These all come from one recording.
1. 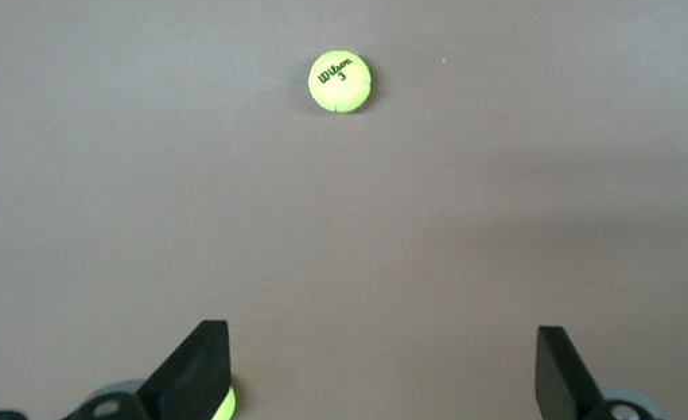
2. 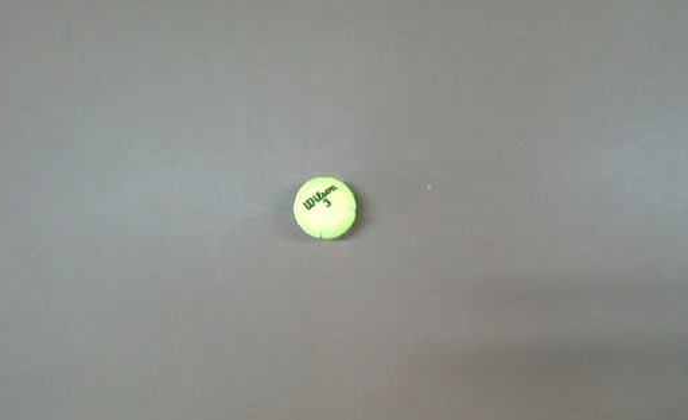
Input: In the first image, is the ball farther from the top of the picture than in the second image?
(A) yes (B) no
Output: B
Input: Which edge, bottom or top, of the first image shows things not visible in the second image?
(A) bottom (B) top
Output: A
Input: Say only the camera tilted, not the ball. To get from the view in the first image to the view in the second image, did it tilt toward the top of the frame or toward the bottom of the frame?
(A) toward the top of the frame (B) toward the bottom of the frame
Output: A
